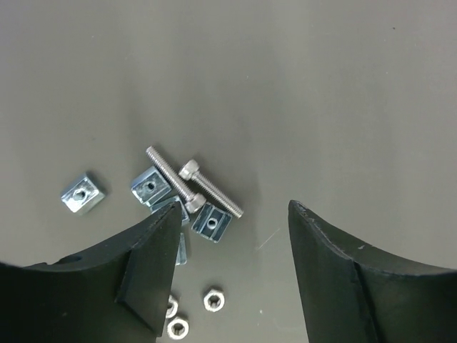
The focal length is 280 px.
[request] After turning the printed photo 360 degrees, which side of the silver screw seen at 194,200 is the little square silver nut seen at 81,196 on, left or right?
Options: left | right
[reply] left
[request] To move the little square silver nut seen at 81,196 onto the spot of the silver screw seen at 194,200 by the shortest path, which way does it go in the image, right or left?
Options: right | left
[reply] right
